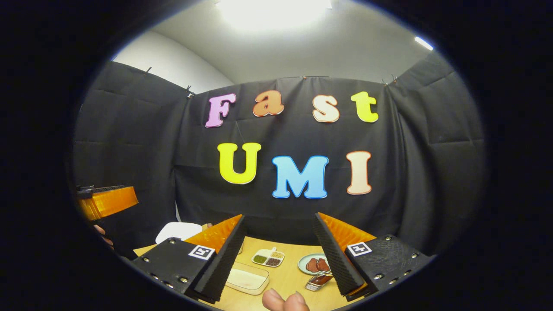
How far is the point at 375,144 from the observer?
754 millimetres

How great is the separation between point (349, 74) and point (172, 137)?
3201mm

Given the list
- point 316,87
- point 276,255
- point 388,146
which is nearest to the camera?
point 276,255

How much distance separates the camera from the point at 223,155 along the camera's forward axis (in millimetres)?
942

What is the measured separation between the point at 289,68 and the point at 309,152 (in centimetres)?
244.8

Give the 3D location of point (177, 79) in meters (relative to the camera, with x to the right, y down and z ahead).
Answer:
(-1.655, -1.482, 1.459)

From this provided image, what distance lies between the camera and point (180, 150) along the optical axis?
38.04 inches

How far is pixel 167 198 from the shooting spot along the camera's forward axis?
0.852 metres

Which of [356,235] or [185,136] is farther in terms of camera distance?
[185,136]

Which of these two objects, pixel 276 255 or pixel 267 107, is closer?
pixel 276 255

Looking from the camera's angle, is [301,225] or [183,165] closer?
[301,225]

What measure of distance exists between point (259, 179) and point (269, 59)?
250.6 centimetres

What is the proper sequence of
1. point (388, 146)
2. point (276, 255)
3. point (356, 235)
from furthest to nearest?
point (388, 146) → point (276, 255) → point (356, 235)

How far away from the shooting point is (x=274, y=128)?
35.92 inches

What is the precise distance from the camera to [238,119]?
96.4cm

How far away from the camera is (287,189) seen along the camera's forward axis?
0.862 meters

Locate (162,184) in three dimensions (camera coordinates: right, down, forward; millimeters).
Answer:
(-979, 247, 851)

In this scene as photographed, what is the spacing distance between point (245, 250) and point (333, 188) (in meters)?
0.702

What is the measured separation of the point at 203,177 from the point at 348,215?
42.42 inches

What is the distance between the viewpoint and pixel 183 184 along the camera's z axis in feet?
3.072

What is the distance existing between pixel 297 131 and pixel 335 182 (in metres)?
0.437

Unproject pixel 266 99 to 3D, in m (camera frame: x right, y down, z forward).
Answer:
(-0.085, -0.506, 0.956)

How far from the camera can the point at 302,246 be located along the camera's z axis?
2.294 feet
